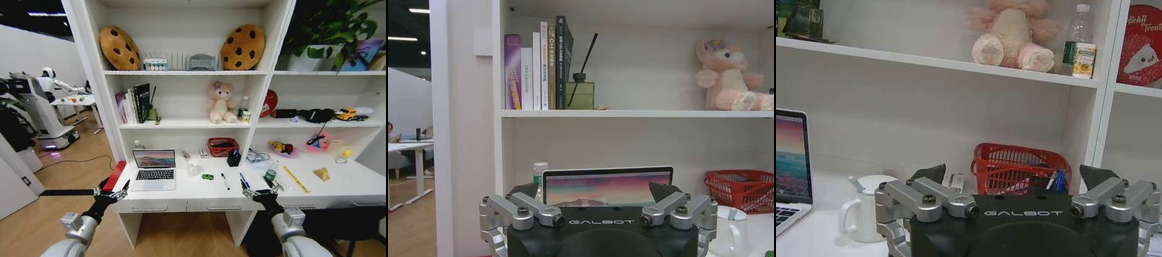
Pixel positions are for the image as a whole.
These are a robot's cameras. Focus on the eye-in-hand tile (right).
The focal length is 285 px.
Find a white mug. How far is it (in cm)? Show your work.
Pixel: (865, 216)
Endpoints: (858, 241), (871, 174)
Apparent span = √((871 − 858)² + (241 − 174)²) = 68 px
True span ≈ 12.2 cm
Distance from the camera = focal length × true span ÷ apparent span = 285 × 12.2 ÷ 68 = 51.1 cm
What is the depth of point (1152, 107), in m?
0.86
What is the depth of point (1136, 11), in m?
0.76
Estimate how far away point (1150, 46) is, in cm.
76.5
